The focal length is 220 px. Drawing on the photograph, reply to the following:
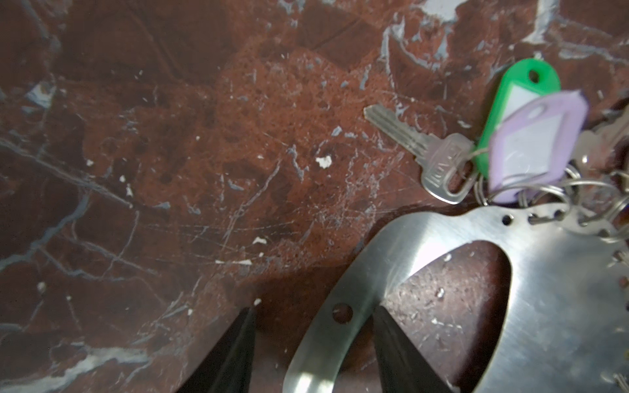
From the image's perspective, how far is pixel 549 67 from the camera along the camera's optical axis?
8.7cm

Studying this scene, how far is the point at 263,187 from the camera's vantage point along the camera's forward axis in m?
0.10

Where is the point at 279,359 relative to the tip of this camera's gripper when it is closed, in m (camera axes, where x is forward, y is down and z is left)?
(0.005, 0.018, 0.015)

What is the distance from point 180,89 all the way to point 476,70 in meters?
0.12

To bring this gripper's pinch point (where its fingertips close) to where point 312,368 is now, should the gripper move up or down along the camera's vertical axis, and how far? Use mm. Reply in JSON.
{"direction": "down", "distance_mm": 22}

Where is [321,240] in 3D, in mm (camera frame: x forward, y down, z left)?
(96, 18, -4)

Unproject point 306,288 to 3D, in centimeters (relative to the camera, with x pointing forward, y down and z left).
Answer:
(9.7, 3.8, 0.3)

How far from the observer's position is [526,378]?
9.2 centimetres

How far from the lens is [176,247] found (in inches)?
3.83

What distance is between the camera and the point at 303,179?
9.4 cm

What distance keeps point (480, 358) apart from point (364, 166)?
0.311ft

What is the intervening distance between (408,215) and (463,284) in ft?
0.13

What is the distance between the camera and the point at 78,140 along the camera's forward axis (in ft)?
0.31

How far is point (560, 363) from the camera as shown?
0.09 metres

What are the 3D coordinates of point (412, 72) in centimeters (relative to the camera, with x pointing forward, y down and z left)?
(9.1, -4.7, -4.1)

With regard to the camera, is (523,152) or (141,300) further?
(141,300)

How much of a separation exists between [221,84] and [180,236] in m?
0.06

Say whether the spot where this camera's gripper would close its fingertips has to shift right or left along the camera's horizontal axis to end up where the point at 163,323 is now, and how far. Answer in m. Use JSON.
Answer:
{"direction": "left", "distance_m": 0.067}

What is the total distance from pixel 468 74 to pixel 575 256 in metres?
0.08

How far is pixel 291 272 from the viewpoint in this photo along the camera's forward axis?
3.81 inches

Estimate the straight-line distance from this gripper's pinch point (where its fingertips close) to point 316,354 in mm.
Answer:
17

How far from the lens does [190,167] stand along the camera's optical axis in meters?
0.10

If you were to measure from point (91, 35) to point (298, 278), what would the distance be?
13.0 cm
